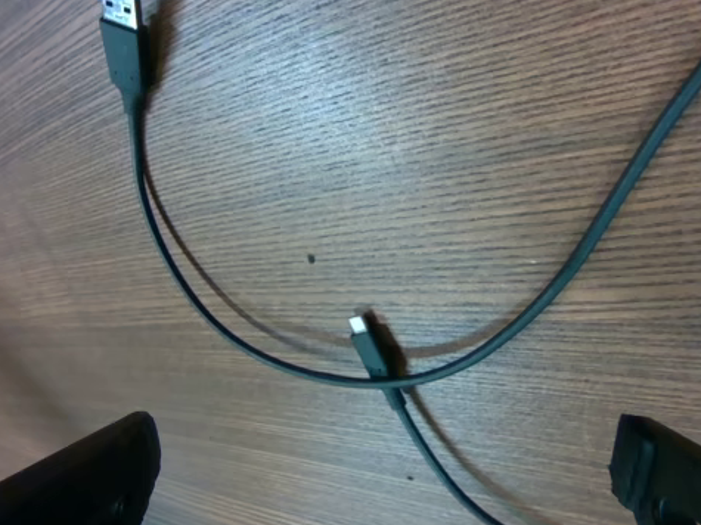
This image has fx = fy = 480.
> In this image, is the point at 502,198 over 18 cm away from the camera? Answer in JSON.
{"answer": false}
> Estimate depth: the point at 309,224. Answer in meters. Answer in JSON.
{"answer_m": 0.18}
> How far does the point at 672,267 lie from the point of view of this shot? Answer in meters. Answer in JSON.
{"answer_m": 0.12}
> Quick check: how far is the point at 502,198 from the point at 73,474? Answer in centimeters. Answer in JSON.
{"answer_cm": 12}
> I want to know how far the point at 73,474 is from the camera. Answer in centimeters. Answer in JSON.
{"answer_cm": 7}
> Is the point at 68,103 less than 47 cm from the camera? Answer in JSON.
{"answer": true}
